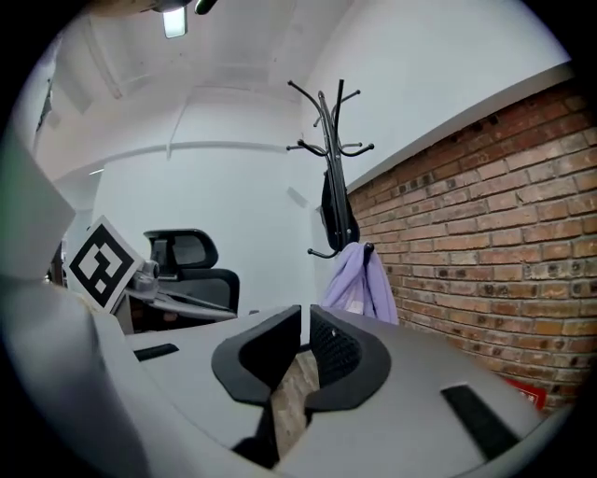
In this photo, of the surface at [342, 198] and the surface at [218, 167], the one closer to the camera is the surface at [342, 198].
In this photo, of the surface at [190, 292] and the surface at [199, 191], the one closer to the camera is the surface at [190, 292].
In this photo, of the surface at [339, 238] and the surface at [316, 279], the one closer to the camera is the surface at [339, 238].
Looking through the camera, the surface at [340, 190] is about 417 mm away.
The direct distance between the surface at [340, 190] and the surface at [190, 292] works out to 643 mm.
